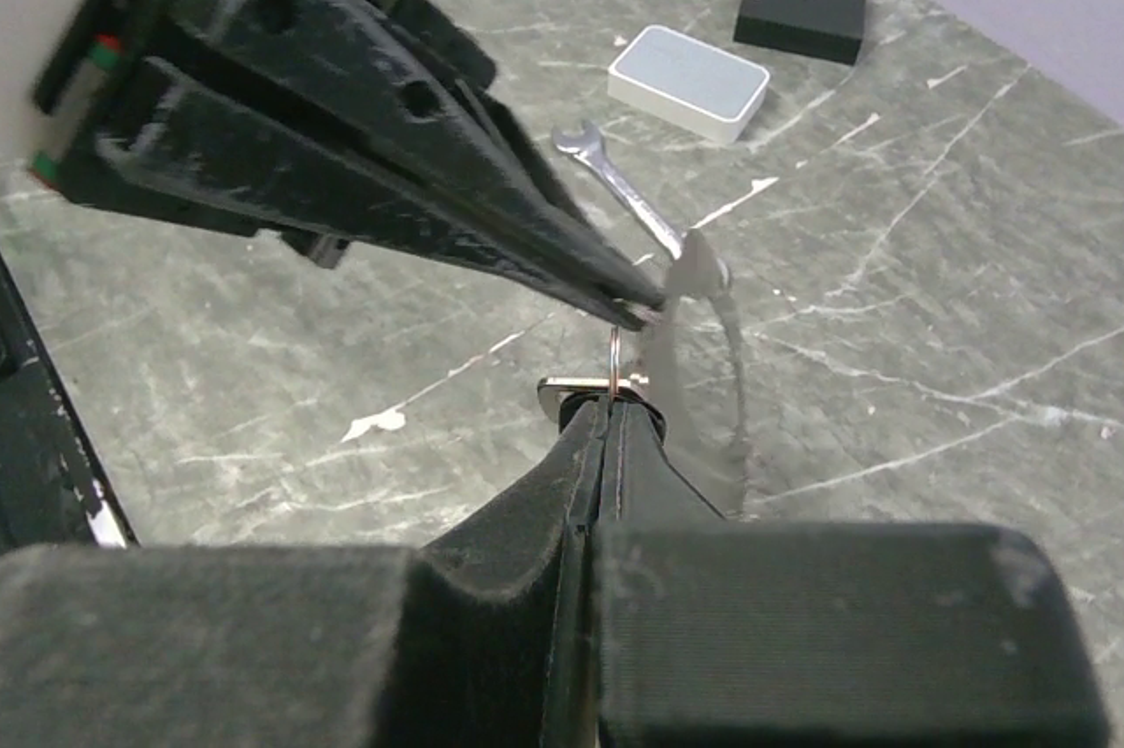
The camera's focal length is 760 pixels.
Compute the real length of the white box. Answer in a sentence.
Answer:
I'd guess 11 centimeters.
